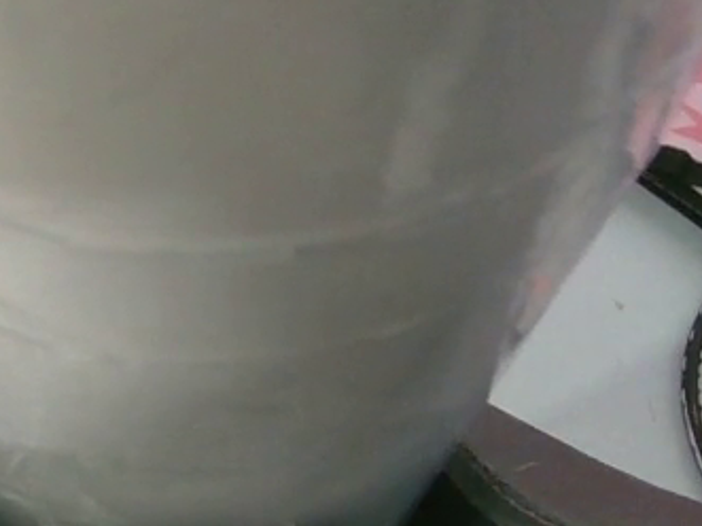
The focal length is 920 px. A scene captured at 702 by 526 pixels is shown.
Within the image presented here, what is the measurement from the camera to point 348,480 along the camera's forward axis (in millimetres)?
80

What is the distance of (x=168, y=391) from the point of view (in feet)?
0.20

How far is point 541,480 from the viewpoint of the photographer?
87 mm

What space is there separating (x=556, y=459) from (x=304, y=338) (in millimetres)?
42

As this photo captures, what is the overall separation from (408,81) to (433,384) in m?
0.03

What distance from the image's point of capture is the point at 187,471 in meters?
0.07

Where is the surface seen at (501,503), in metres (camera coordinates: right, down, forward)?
(0.012, 0.020, 0.082)

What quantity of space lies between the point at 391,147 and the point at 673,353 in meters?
0.48

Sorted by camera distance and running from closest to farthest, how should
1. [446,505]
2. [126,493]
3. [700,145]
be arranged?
[126,493] < [446,505] < [700,145]

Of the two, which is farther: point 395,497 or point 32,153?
point 395,497

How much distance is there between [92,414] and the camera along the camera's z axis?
0.06 metres

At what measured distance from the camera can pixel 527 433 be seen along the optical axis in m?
0.10

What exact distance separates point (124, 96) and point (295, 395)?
0.03m

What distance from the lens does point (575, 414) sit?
463 millimetres

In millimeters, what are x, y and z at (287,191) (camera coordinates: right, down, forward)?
(-4, -4, 52)

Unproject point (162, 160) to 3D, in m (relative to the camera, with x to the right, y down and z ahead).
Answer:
(-0.010, -0.006, 0.049)

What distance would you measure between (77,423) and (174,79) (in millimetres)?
31

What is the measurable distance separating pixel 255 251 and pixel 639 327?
1.555ft

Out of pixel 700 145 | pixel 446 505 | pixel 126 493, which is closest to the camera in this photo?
pixel 126 493

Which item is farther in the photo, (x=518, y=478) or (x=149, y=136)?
(x=518, y=478)

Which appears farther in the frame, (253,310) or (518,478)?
(518,478)

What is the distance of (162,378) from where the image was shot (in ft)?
0.20

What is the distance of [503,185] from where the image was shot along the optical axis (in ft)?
0.20
